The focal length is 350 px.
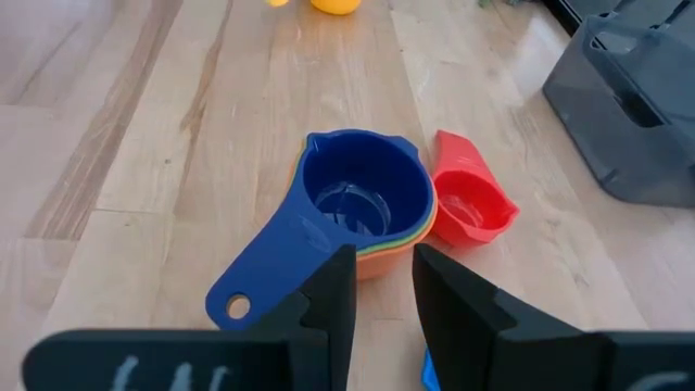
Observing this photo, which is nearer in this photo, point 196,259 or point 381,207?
point 196,259

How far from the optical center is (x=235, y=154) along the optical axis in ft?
0.823

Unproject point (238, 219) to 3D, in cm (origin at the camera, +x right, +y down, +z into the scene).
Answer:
(-7.1, 1.4, 22.1)

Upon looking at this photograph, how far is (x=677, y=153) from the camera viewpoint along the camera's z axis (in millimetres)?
276

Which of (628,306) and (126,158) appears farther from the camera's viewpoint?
(628,306)

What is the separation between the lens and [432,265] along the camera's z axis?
0.287 feet

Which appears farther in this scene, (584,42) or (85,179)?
(584,42)

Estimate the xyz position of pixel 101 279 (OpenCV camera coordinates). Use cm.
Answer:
(-13.0, 4.3, 18.2)

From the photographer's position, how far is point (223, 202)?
226 millimetres

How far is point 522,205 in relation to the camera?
0.943ft

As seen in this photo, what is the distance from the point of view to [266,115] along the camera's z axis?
282mm

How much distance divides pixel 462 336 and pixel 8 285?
0.216 meters

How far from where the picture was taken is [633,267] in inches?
10.78

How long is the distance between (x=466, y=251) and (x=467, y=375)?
0.188m

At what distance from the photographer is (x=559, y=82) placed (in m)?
0.382

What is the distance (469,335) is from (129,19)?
38.0 cm

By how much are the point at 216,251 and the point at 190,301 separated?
0.103ft

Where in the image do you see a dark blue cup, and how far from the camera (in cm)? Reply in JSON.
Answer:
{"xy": [353, 201], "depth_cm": 22.4}
